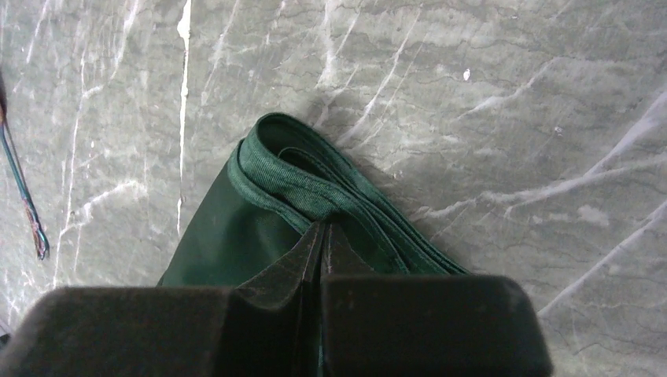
Prompt: Let me check the distance from the point at <569, 19> to the point at <623, 342>. Use inches.
Response: 4.2

Prompt: I need the actual distance from the point at <357, 43> to the point at <517, 321>, not the on-screen one. Use inches.
Response: 5.0

Prompt: Compare the point at <73, 168> with the point at <517, 321>: which one is closer to the camera?
Response: point at <517, 321>

Prompt: In this picture, how far from the camera is the point at <112, 112> (inches)?
Response: 9.1

Prompt: Say the depth of the point at <569, 19>. Use inches.
Response: 4.0

Prompt: Estimate how far from the lens the point at <375, 264> is. Use inches.
Response: 5.8

